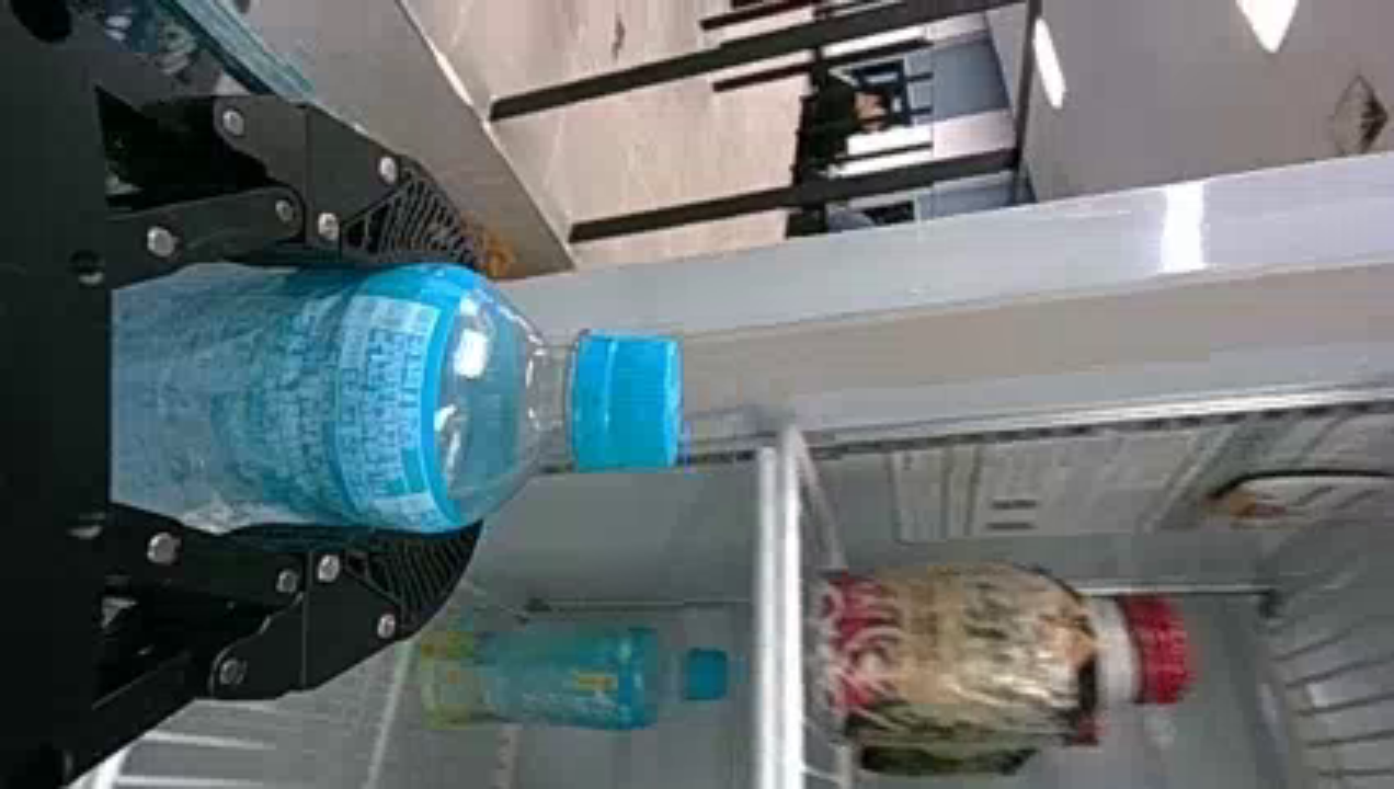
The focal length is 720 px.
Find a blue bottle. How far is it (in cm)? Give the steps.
Location: (346, 399)
Opposite edges: (396, 271), (396, 527)
Size in pixels = 527 − 271 = 256 px
Actual size ≈ 5.3 cm
Distance = focal length × actual size / size in pixels = 720 × 5.3 / 256 = 14.9 cm
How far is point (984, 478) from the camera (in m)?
0.348
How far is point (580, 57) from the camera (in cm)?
150.4
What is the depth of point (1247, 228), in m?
0.216
